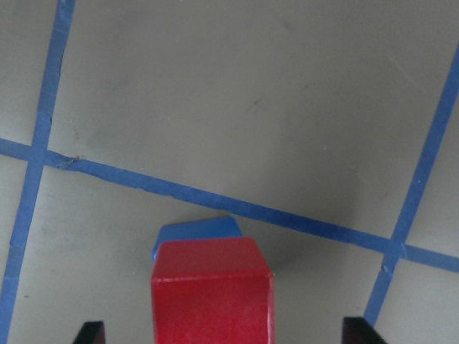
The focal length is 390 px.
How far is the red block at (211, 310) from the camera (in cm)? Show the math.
Physical size ~ 4.7 cm
Endpoints: (154, 313), (273, 307)
Size in pixels = sqrt((273 - 154)**2 + (313 - 307)**2) = 119 px
Depth = focal length * physical size / size in pixels = 390 * 4.7 / 119 = 15.4 cm
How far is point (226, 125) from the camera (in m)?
0.24
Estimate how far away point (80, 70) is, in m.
0.23
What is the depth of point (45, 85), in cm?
23.5
